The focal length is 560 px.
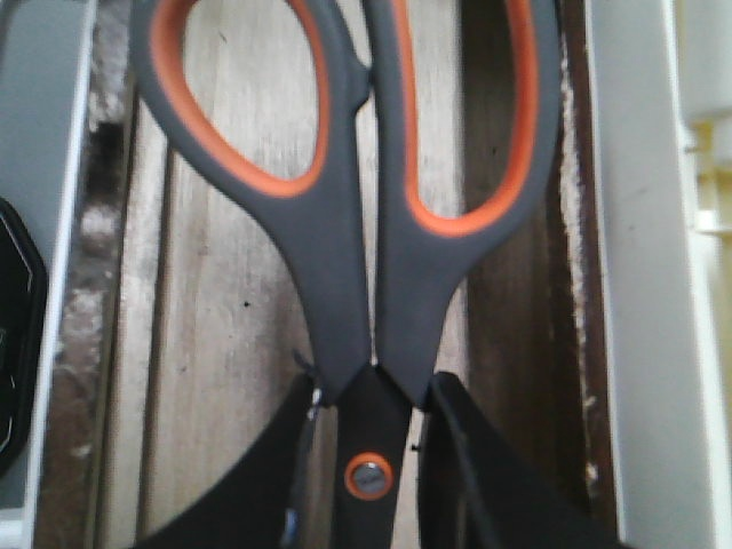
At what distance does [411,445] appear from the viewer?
0.138 metres

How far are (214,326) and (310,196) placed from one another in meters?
0.110

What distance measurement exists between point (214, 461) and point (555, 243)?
13.3cm

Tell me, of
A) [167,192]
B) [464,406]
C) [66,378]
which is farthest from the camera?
[167,192]

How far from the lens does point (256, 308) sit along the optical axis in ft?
0.677

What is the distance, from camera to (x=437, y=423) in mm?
98

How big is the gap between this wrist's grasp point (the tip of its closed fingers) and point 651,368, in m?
0.070

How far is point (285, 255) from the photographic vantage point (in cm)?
10.8

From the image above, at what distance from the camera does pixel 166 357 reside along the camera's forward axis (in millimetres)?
194

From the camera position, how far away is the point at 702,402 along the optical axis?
0.409 feet

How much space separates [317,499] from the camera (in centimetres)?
14.6

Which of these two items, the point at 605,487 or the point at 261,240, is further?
the point at 261,240

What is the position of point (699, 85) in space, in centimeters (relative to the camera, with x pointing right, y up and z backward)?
(7.7, 4.1, -13.2)

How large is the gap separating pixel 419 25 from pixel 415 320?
0.594 feet

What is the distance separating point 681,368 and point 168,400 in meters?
0.155

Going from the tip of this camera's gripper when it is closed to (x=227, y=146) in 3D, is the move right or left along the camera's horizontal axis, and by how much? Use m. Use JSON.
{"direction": "left", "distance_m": 0.028}

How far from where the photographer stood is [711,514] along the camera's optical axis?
0.121 m

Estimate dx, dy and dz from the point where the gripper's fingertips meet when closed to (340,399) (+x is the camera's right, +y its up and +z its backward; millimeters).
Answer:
(-7, 4, 4)

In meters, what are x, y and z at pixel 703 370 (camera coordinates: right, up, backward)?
(0.074, -0.024, -0.126)

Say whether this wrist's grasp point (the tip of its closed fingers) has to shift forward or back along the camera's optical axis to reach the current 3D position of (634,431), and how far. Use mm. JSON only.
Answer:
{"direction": "forward", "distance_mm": 22}

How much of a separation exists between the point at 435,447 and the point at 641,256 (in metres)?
0.078

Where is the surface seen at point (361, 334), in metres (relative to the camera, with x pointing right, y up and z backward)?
(-0.002, -0.014, -0.112)

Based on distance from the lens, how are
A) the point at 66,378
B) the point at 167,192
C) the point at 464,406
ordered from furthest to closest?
the point at 167,192
the point at 66,378
the point at 464,406

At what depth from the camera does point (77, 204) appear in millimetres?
137

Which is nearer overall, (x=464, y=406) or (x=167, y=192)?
(x=464, y=406)

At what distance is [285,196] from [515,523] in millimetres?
67

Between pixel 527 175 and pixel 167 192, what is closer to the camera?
pixel 527 175
